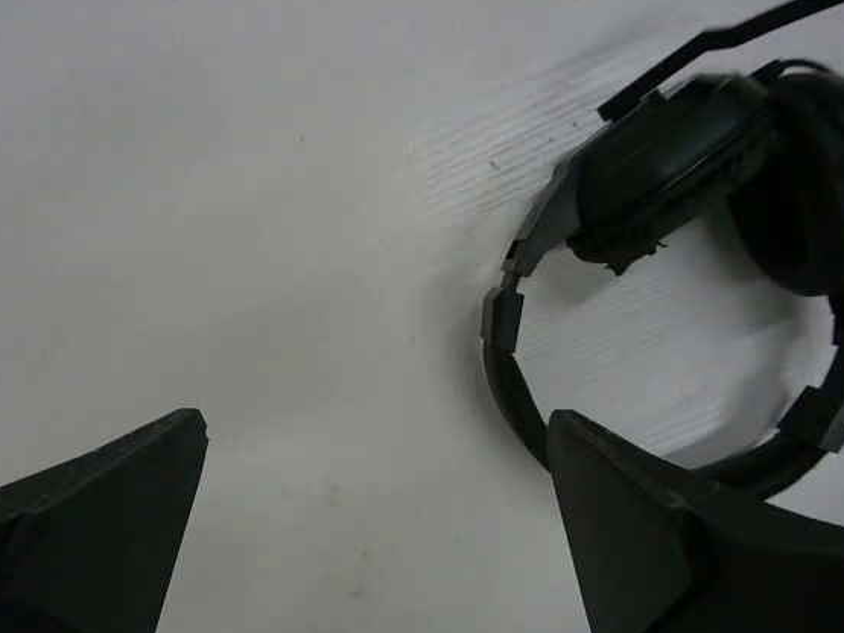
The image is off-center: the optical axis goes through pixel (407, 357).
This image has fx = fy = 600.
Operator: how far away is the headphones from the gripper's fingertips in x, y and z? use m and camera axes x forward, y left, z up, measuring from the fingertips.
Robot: 0.080, -0.154, 0.100
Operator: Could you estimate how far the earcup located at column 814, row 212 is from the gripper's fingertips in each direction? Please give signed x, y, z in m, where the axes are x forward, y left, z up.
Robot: 0.082, -0.167, 0.073
